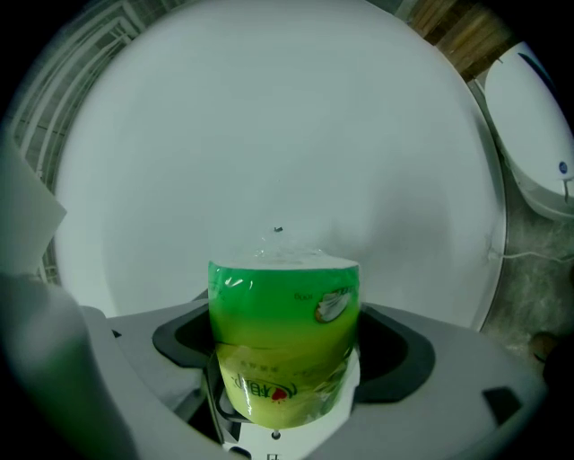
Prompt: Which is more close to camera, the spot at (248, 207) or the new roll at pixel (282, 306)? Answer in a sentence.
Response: Pretty sure it's the new roll at pixel (282, 306).

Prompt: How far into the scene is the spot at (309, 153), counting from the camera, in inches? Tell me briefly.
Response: About 5.1 in.

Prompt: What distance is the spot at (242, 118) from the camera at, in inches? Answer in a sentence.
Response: It's roughly 4.9 in from the lens.

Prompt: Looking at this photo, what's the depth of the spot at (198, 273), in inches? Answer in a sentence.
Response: I'd estimate 5.4 in.

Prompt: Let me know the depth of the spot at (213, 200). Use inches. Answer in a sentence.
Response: The camera is 5.2 in from the spot at (213, 200).

